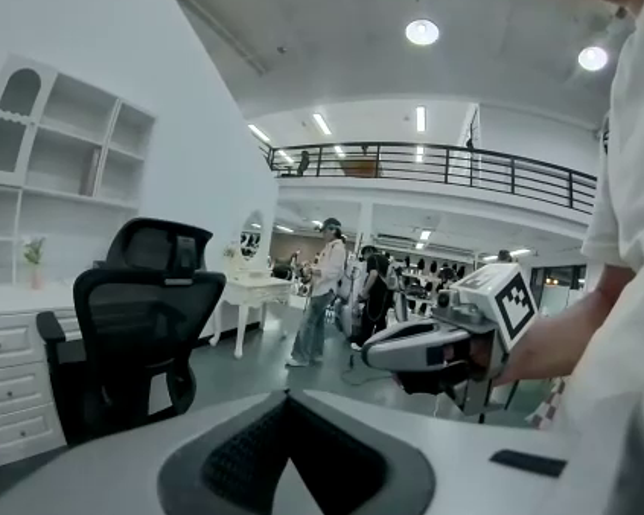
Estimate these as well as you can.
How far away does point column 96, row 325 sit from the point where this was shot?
Approximately 410 mm.

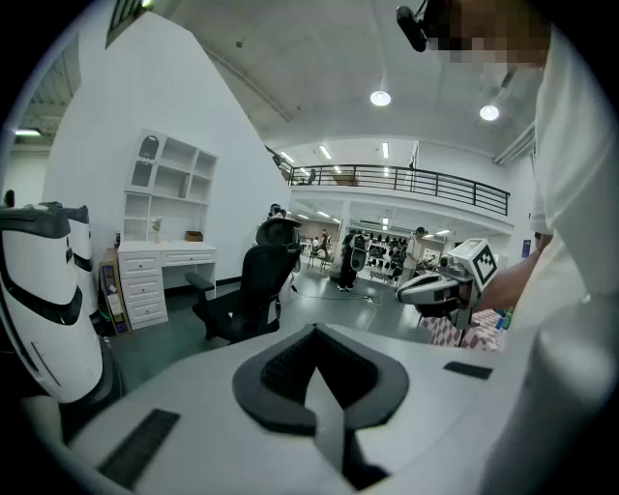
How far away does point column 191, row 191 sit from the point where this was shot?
Approximately 1507 mm.

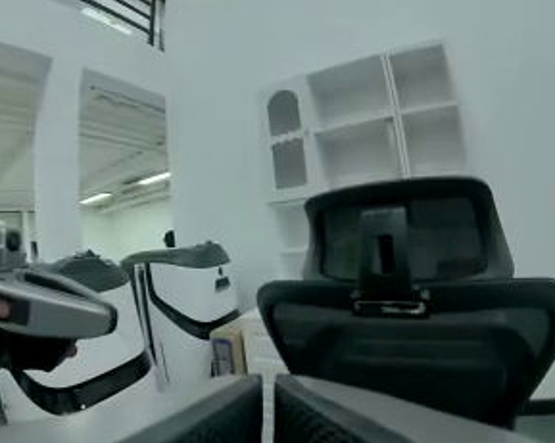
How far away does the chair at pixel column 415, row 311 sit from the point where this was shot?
Approximately 352 mm.

